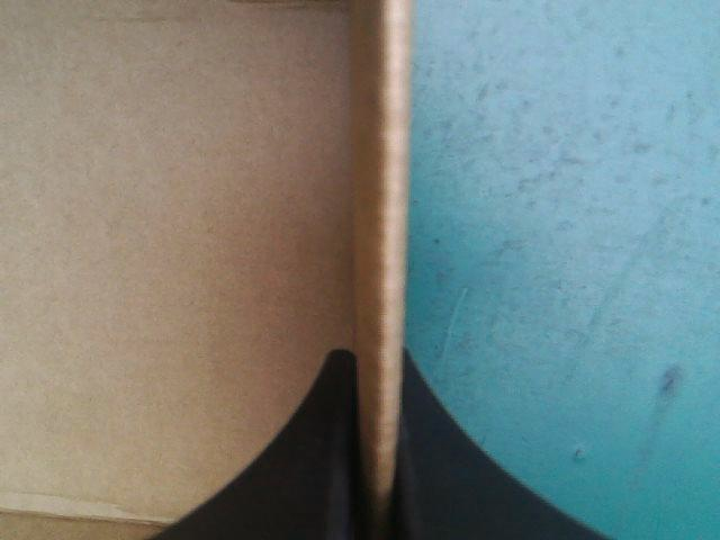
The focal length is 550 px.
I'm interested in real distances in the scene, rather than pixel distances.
Q: Compute the norm of the vector from pixel (462, 281) to pixel (340, 343). A rough figure will do. Write numbers in words.
A: two inches
Q: does pixel (89, 140) sit closer to the lens than pixel (660, 518) does
True or false?
A: true
Q: Distance of pixel (462, 281) from the lens? A rough figure will do. Write numbers in words.
A: seven inches
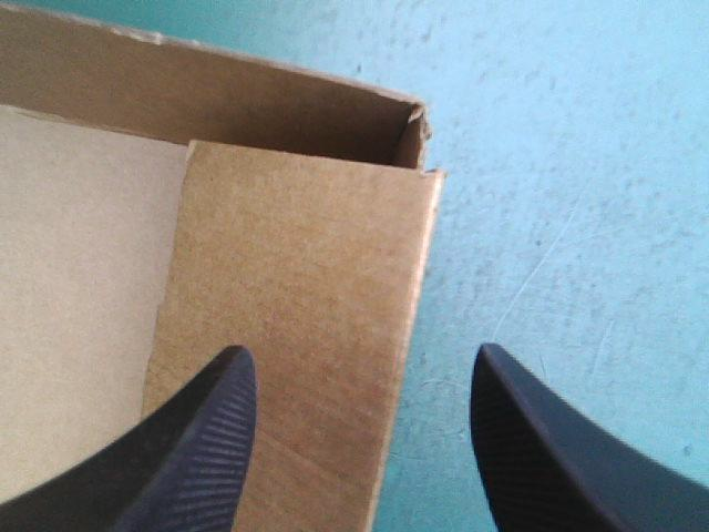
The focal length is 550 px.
Q: Compute the norm of the vector from pixel (349, 509) to pixel (637, 34). A rough figure will do. Write numbers in words.
A: nine inches
Q: does pixel (349, 509) sit closer to the lens than pixel (515, 255) does
True or false?
A: true
Q: Distance of pixel (176, 486) from the lens? A rough figure will do. Write numbers in words.
A: three inches
